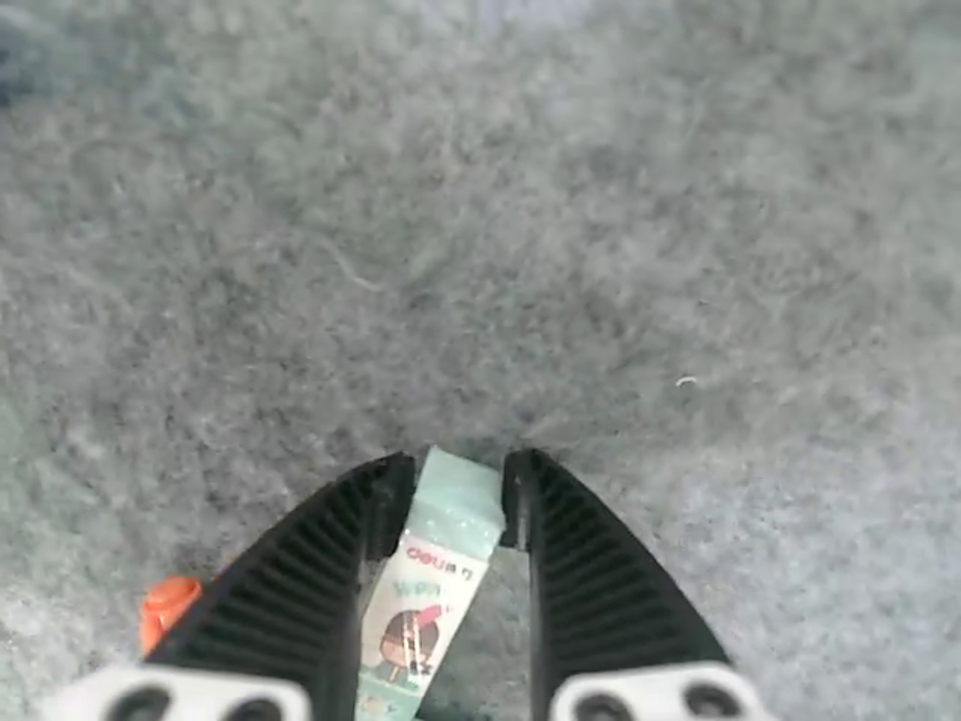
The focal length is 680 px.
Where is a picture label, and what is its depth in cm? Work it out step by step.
Pixel: (437, 579)
Opposite edges: (371, 597), (452, 635)
Apparent span = √((452 − 371)² + (635 − 597)²) = 89 px
Real span ≈ 1.7 cm
Depth = focal length × real span / apparent span = 680 × 1.7 / 89 = 13.0 cm
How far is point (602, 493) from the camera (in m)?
0.127
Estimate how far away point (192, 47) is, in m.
0.118
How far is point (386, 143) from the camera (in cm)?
11.7
